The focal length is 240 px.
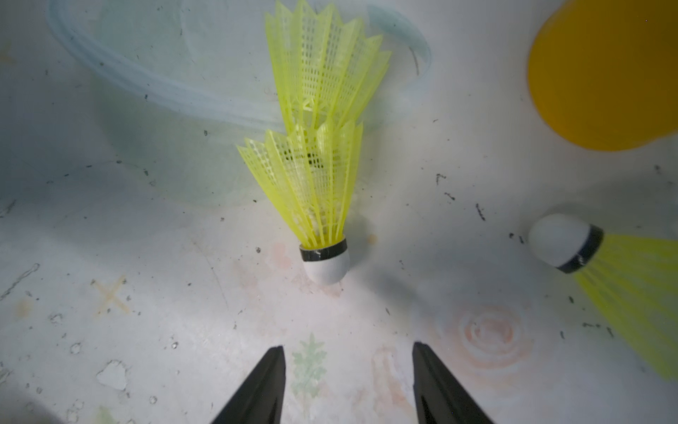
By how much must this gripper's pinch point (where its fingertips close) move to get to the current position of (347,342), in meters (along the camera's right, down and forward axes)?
(0.003, 0.021, 0.055)

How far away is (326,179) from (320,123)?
0.027 m

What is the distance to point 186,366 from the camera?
0.157 meters

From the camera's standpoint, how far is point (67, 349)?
163 millimetres

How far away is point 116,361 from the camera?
16.0 cm

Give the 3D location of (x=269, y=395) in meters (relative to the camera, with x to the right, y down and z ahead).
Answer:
(-0.023, 0.053, 0.077)

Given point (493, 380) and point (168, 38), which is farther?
point (168, 38)

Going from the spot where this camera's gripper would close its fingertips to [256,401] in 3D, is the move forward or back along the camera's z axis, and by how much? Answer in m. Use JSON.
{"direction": "back", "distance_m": 0.028}

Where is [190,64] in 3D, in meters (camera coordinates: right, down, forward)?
(-0.107, -0.101, 0.167)

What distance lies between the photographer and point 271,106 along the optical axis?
0.161 metres

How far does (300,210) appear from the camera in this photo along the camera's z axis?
12.5 centimetres

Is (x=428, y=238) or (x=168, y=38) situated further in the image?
(x=168, y=38)

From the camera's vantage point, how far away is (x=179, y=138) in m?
0.165

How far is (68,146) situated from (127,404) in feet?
0.566

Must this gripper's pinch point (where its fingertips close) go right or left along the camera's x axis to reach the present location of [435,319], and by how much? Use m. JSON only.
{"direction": "right", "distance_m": 0.057}

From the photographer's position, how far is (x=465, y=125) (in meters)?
0.152

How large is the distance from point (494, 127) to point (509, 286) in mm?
93

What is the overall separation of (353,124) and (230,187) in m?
0.091

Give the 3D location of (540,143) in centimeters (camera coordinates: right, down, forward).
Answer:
(12.3, -4.4, 14.8)

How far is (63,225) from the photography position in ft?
0.551

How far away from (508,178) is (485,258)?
4.9cm

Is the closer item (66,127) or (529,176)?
(529,176)

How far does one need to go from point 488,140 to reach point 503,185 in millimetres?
28

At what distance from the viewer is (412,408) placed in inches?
5.71

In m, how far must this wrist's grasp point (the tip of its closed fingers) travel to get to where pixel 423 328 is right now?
0.073
